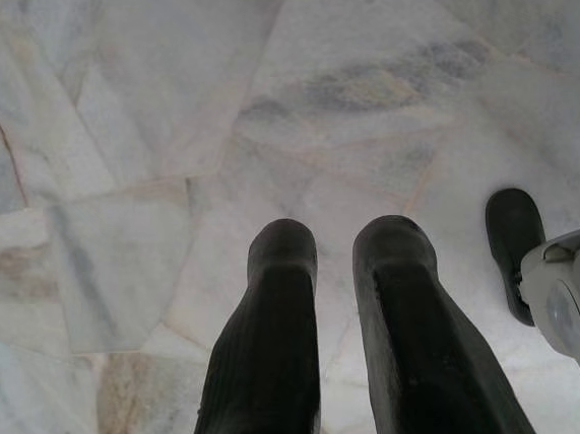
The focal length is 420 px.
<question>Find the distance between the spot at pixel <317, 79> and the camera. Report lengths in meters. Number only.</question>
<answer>0.638</answer>
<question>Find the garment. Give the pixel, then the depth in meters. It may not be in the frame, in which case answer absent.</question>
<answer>absent</answer>
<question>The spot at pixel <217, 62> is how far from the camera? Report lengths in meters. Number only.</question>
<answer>0.691</answer>
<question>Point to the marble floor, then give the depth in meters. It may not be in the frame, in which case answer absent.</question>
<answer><131, 112>, 0.752 m</answer>
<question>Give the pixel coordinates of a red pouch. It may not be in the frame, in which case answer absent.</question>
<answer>absent</answer>
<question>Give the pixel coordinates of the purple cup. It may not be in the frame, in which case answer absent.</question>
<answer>absent</answer>
